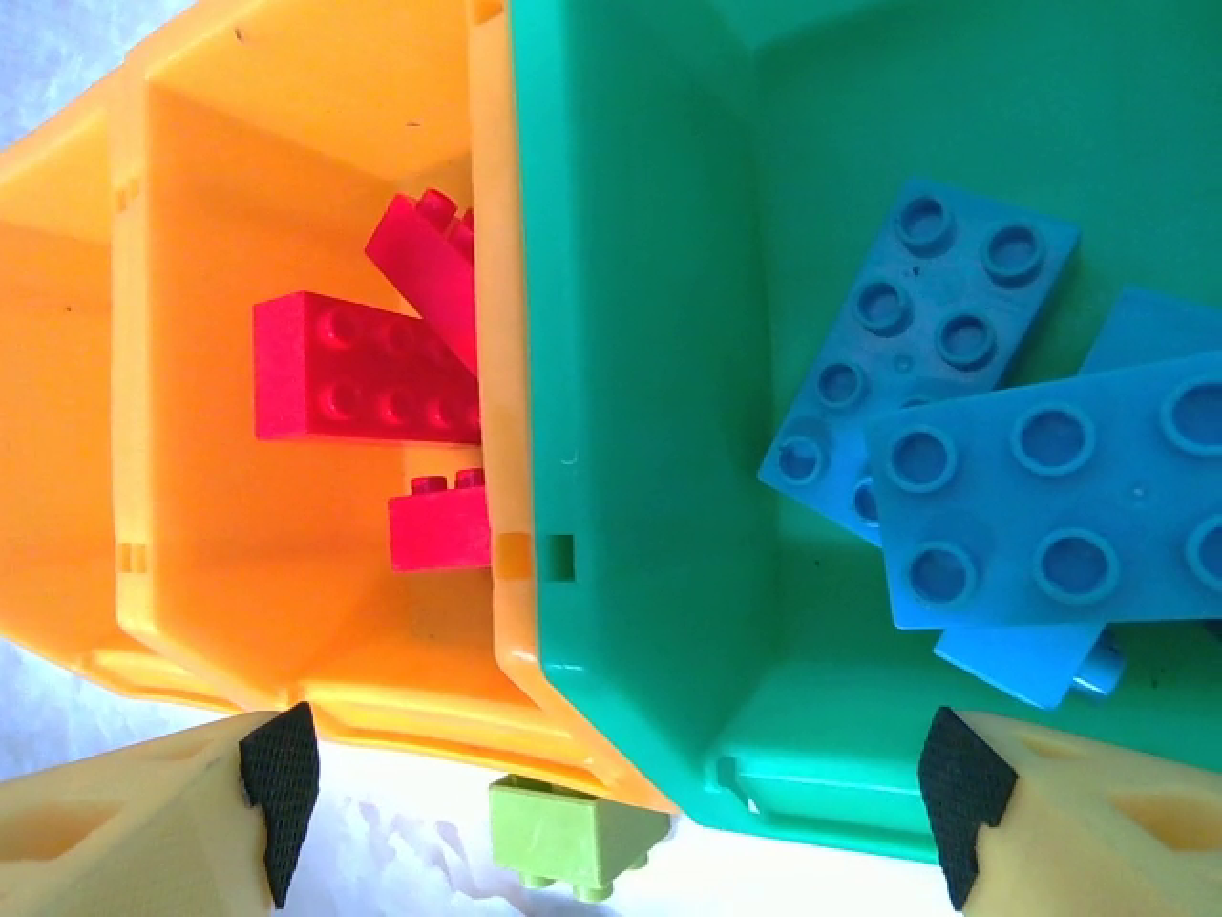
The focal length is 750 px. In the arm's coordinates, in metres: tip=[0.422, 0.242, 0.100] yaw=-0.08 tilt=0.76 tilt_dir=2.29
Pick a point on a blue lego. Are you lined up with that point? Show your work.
Blue lego: at (951, 287)
Spot straight below the gripper: (822, 648)
Gap right in the image ≈ 0.030 m
Gap up in the image ≈ 0.070 m
Image right, in the arm's axes = (cos(yaw), sin(yaw)) = (cos(-0.08), sin(-0.08)) = (0.997, -0.080)
Image up, in the arm's axes = (-sin(yaw), cos(yaw)) = (0.080, 0.997)
Move = gap right * image right + gap up * image up = 0.030 * (0.997, -0.080) + 0.070 * (0.080, 0.997) = (0.036, 0.067) m
New position = tip + move = (0.422, 0.242) + (0.036, 0.067) = (0.458, 0.309) m
Length of the move = sqrt(0.036^2 + 0.067^2) = 0.076 m
Lined up (within 0.02 m)? 0.076 >= 0.02, so no
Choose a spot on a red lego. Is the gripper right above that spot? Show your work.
Red lego: at (350, 371)
Spot straight below the gripper: (822, 648)
Gap right in the image ≈ -0.091 m
Gap up in the image ≈ 0.062 m
Image right, in the arm's axes = (cos(yaw), sin(yaw)) = (cos(-0.08), sin(-0.08)) = (0.997, -0.080)
Image up, in the arm's axes = (-sin(yaw), cos(yaw)) = (0.080, 0.997)
Move = gap right * image right + gap up * image up = -0.091 * (0.997, -0.080) + 0.062 * (0.080, 0.997) = (-0.086, 0.069) m
New position = tip + move = (0.422, 0.242) + (-0.086, 0.069) = (0.336, 0.311) m
Length of the move = sqrt((-0.086)^2 + 0.069^2) = 0.110 m
Lined up (within 0.02 m)? 0.110 >= 0.02, so no
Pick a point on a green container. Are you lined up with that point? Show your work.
Green container: at (718, 148)
Spot straight below the gripper: (822, 648)
Gap right in the image ≈ -0.012 m
Gap up in the image ≈ 0.103 m
Image right, in the arm's axes = (cos(yaw), sin(yaw)) = (cos(-0.08), sin(-0.08)) = (0.997, -0.080)
Image up, in the arm's axes = (-sin(yaw), cos(yaw)) = (0.080, 0.997)
Move = gap right * image right + gap up * image up = -0.012 * (0.997, -0.080) + 0.103 * (0.080, 0.997) = (-0.004, 0.104) m
New position = tip + move = (0.422, 0.242) + (-0.004, 0.104) = (0.418, 0.346) m
Length of the move = sqrt((-0.004)^2 + 0.104^2) = 0.104 m
Lined up (within 0.02 m)? 0.104 >= 0.02, so no
